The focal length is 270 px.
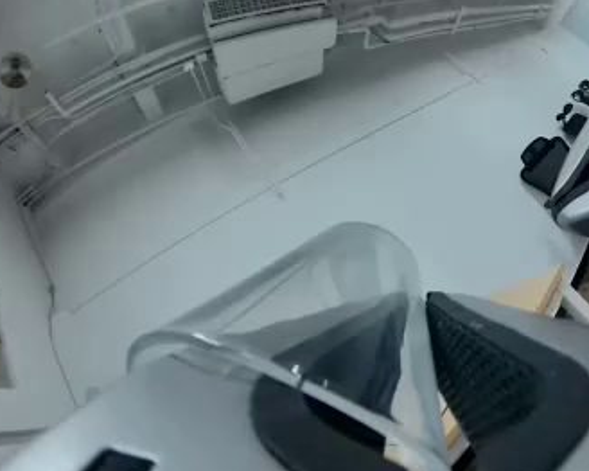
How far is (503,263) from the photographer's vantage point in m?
1.481

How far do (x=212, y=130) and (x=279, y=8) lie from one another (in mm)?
1006

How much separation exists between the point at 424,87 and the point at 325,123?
3.579 ft

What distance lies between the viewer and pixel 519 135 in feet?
5.898

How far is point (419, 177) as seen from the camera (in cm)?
177.1

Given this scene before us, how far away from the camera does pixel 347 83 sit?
215.4cm

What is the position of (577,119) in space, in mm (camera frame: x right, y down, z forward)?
(2919, -1107, 1623)

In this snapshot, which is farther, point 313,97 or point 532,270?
point 313,97

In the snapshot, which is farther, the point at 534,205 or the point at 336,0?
the point at 336,0

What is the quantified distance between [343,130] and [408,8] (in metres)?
1.544

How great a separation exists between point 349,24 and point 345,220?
1530mm

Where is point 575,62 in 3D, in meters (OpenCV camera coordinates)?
(4.460, -2.738, 2.186)

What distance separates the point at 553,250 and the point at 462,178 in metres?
0.932

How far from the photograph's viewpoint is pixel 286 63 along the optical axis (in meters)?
1.776

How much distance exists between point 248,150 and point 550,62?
4.369 meters

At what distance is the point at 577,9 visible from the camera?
1.823 metres

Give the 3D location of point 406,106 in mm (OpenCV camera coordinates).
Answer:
(912, -1097, 2011)

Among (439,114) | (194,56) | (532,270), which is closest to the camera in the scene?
(532,270)

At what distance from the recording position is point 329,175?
1.843 m

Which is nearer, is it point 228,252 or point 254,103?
point 228,252

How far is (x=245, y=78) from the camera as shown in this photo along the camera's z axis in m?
1.760

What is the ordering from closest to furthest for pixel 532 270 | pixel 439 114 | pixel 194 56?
pixel 532 270 < pixel 194 56 < pixel 439 114

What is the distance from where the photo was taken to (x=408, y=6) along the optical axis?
1.896 metres
